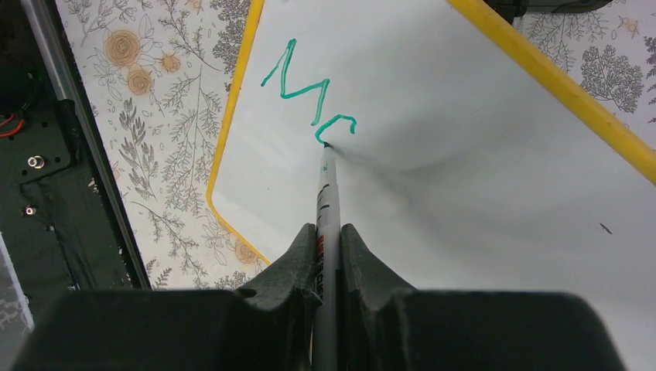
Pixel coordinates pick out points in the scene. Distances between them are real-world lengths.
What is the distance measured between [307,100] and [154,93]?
262 mm

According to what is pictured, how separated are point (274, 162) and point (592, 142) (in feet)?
0.547

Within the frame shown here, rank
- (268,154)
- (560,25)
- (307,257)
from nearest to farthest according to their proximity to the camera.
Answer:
(307,257) < (268,154) < (560,25)

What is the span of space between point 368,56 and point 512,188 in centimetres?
8.1

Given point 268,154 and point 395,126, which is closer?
point 395,126

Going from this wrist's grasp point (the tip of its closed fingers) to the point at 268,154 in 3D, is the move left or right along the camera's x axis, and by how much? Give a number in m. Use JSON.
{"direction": "left", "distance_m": 0.040}

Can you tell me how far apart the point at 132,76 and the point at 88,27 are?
0.240 feet

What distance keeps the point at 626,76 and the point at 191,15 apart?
0.447 metres

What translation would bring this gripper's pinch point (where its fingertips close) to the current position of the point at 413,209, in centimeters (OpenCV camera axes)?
(4.5, -0.7, 2.9)

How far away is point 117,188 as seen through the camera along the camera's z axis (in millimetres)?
363

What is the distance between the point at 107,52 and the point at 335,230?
370 mm

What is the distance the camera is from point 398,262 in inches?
8.52

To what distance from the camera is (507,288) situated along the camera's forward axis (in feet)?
0.577

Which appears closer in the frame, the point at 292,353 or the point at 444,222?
the point at 292,353

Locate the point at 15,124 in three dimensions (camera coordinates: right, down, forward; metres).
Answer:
(-0.337, -0.069, 0.353)

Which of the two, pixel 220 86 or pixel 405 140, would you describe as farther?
pixel 220 86

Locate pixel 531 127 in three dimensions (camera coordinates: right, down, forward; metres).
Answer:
(0.072, -0.022, 0.119)

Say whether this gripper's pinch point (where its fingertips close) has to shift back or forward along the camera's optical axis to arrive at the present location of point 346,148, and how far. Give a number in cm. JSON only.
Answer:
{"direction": "forward", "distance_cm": 2.8}

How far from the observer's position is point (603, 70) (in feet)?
1.075

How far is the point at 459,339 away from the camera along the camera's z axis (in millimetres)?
31

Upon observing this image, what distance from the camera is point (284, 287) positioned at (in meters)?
0.078

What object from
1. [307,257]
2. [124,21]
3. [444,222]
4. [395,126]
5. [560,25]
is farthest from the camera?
[124,21]

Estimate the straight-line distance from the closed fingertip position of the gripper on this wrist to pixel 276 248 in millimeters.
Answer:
158

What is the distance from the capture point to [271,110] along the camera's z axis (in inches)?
7.53

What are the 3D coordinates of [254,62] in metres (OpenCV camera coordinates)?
(-0.040, -0.067, 0.175)

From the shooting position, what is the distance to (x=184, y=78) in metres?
0.353

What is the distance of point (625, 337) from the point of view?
0.151 meters
